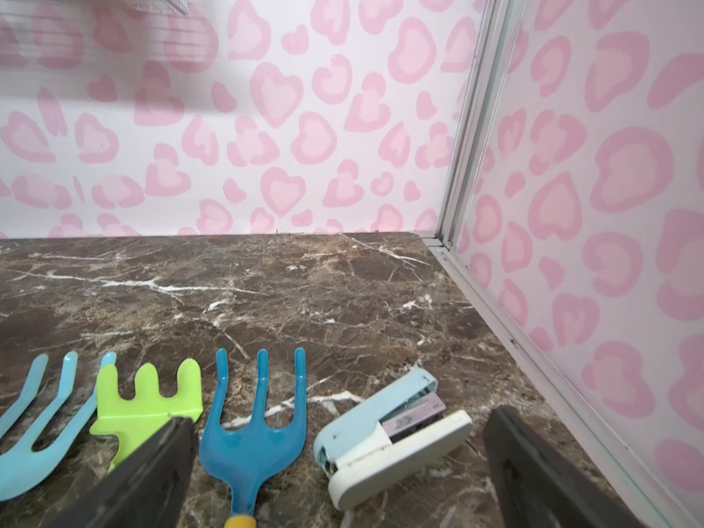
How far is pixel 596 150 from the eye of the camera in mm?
317

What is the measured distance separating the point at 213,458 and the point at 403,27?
506 mm

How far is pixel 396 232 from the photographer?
512 millimetres

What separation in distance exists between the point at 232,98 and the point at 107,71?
0.520 ft

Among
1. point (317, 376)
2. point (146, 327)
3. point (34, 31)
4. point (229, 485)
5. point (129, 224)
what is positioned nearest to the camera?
point (229, 485)

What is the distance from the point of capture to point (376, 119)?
1.514 feet

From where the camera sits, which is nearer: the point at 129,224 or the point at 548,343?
the point at 548,343

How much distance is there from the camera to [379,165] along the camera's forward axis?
494mm

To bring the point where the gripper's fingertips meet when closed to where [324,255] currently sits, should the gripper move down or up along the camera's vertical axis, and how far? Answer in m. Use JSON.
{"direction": "up", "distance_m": 0.062}

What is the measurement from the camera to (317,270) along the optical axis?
0.394 m

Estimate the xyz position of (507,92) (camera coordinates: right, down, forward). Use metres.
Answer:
(0.216, -0.223, 0.430)

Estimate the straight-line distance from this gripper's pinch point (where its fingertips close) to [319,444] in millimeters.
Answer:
106

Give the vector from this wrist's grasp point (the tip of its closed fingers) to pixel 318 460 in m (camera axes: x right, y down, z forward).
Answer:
(-0.016, 0.065, 0.092)

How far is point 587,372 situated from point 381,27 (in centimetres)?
46.7

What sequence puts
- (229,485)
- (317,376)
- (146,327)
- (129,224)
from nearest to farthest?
(229,485)
(317,376)
(146,327)
(129,224)

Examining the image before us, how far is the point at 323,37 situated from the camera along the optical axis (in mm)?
402

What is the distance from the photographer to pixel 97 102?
1.251 feet

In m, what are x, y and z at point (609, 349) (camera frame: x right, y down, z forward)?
(0.252, 0.078, 0.309)

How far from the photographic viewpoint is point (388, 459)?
177 mm

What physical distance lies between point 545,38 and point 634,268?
271 mm

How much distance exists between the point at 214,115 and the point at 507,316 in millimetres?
493

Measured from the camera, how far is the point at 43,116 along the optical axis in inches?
14.81

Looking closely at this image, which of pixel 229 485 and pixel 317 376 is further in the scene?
pixel 317 376

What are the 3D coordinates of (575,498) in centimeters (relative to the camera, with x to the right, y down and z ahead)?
(4.7, 4.6, 6.6)

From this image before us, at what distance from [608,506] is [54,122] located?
60.7 centimetres

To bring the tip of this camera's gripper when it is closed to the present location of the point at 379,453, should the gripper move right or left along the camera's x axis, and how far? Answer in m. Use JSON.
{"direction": "right", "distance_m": 0.022}

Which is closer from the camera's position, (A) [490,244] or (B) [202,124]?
(B) [202,124]
